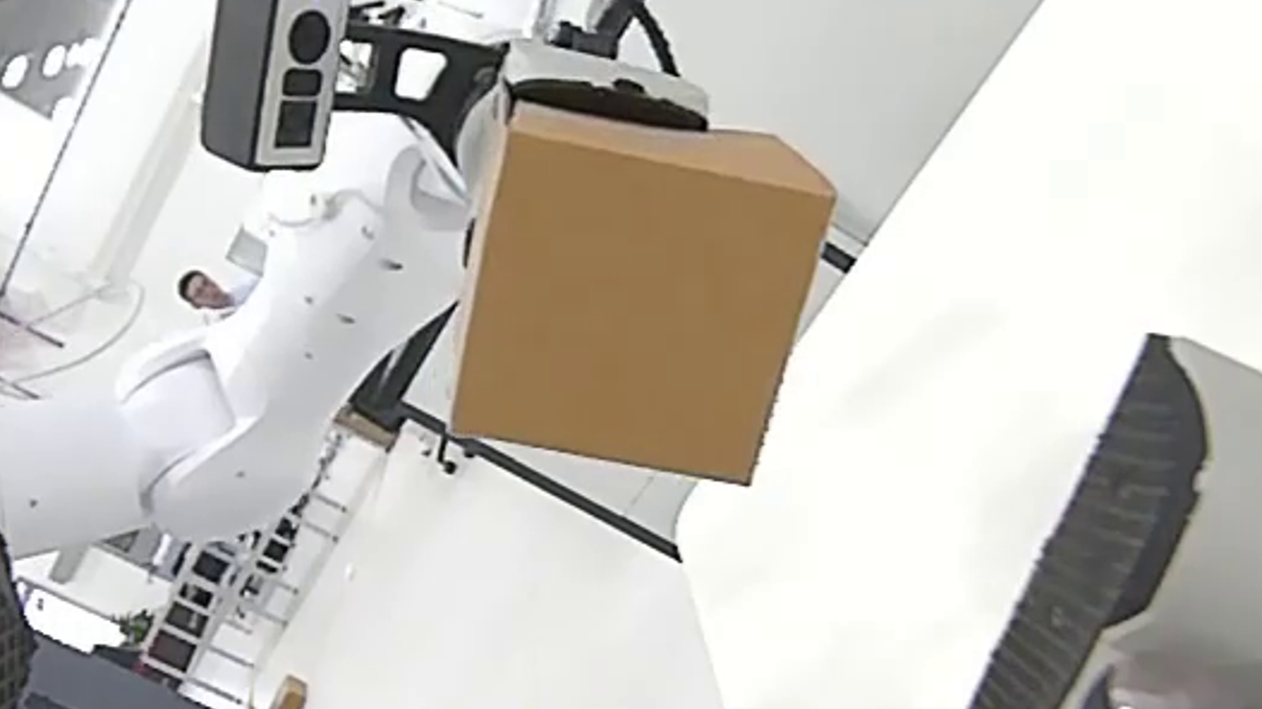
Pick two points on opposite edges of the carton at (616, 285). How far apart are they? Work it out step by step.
True span: about 8.7 cm
Edges: (469, 260), (801, 318)
Span in the image = sqrt((801 - 469)^2 + (318 - 260)^2) = 337 px
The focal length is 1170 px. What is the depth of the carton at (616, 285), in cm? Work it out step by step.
Depth = focal length * true span / span in the image = 1170 * 8.7 / 337 = 30.2 cm
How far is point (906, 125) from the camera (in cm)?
105.8
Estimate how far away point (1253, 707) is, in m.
0.080
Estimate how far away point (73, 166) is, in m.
5.580
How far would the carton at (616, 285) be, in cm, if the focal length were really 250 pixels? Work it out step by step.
Depth = focal length * true span / span in the image = 250 * 8.7 / 337 = 6.5 cm
